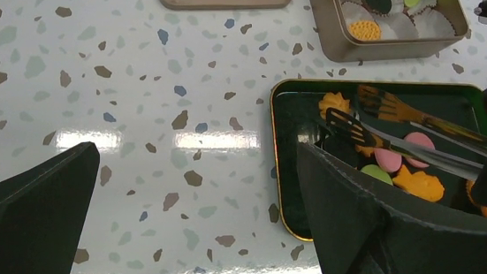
Horizontal move in the image needed to bring the orange cookie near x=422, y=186 to the green tray near x=294, y=98: left.
The green tray near x=294, y=98 is the target; the vertical direction the orange cookie needs to travel in the image is up.
